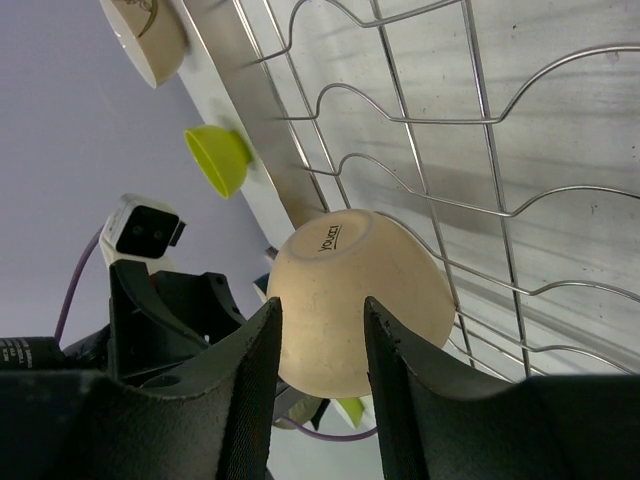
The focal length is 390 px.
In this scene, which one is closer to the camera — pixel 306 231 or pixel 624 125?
pixel 624 125

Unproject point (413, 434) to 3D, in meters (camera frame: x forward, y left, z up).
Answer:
(0.070, -0.015, -0.033)

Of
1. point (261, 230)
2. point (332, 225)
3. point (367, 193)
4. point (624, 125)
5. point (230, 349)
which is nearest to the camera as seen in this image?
point (230, 349)

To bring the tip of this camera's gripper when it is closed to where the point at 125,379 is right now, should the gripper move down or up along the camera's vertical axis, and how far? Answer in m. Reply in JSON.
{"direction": "down", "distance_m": 0.061}

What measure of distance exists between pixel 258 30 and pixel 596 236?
29.0 cm

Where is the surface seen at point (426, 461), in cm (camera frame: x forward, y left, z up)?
(6.3, -1.6, -3.5)

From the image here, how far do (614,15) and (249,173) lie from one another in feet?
1.786

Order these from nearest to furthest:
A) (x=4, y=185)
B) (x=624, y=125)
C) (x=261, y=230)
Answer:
(x=624, y=125)
(x=4, y=185)
(x=261, y=230)

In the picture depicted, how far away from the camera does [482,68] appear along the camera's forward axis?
0.573 ft

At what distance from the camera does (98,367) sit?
0.892 feet

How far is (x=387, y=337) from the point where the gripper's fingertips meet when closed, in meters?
0.049

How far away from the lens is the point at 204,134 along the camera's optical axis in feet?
1.701

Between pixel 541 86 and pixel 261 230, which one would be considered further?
pixel 261 230

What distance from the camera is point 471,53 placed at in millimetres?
175

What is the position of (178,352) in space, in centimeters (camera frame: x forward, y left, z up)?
(22.6, 8.6, -6.1)

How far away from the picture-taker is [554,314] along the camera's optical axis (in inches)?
9.04

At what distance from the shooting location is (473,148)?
20.7 centimetres

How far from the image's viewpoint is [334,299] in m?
0.180

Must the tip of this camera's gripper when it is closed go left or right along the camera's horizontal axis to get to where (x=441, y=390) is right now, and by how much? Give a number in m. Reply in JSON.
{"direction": "right", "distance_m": 0.020}

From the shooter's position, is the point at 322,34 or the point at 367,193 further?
the point at 367,193

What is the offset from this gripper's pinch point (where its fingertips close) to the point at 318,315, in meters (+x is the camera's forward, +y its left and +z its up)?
(0.033, 0.003, -0.014)

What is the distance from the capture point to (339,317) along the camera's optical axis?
0.180 meters

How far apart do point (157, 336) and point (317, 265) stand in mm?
118

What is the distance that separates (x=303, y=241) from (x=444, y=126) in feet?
0.327

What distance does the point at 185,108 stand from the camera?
691mm

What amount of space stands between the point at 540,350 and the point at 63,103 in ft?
2.325
